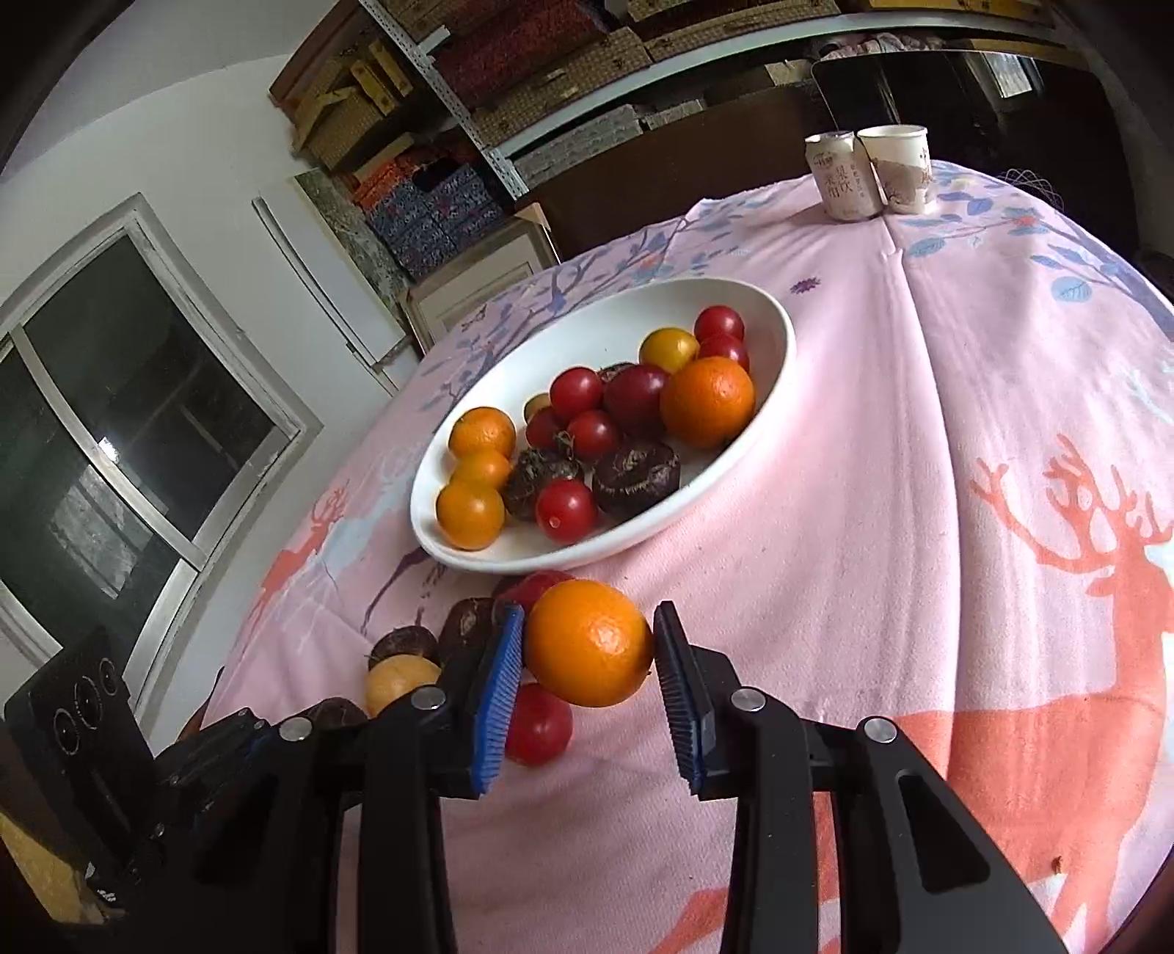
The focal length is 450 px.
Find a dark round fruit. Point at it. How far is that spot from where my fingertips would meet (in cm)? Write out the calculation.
Where the fingertips would meet: pixel (594, 625), depth ≈ 12.9 cm
Dark round fruit: pixel (633, 478), depth ≈ 19.3 cm
Forward = object depth - fingertip depth = 19.3 - 12.9 = 6.4 cm
Right of the fingertips ≈ 1.7 cm
Down from the fingertips ≈ -4.6 cm
Distance = sqrt(forward^2 + right^2 + down^2) = sqrt(6.4^2 + 1.7^2 + (-4.6)^2) = 8.1 cm
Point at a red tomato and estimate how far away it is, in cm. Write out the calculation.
Pixel: (564, 508)
Edges: (536, 511), (596, 511)
Size in pixels = 596 - 536 = 60 px
Actual size ≈ 2.8 cm
Distance = focal length * actual size / size in pixels = 450 * 2.8 / 60 = 21.0 cm
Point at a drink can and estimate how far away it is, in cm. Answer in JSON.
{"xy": [837, 157], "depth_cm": 28.1}
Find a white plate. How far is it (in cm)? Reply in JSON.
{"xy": [605, 332], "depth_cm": 34.5}
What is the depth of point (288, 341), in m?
1.166
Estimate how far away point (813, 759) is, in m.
0.067
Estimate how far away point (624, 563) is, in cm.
20.1
